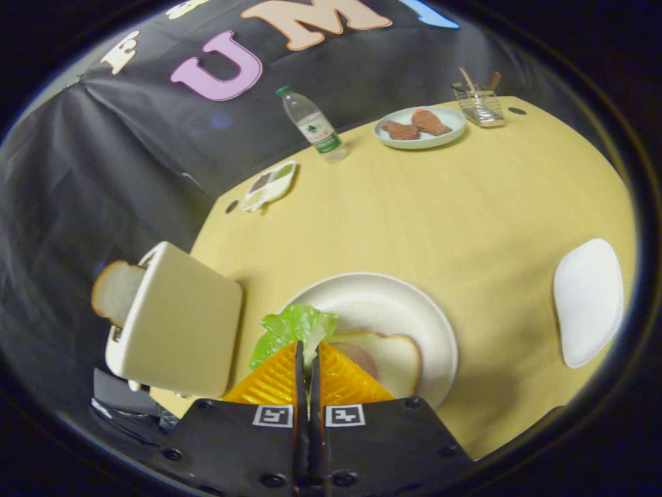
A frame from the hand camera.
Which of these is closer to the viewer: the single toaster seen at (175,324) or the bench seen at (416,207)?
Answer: The single toaster is nearer.
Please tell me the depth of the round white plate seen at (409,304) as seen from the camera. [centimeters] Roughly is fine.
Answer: Maybe 21 centimeters.
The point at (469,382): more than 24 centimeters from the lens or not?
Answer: No.
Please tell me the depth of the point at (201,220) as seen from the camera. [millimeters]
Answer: Maybe 826 millimeters.
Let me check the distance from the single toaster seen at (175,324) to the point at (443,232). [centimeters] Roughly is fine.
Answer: I'd say 35 centimeters.
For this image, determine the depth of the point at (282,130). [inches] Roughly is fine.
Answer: Looks like 27 inches.
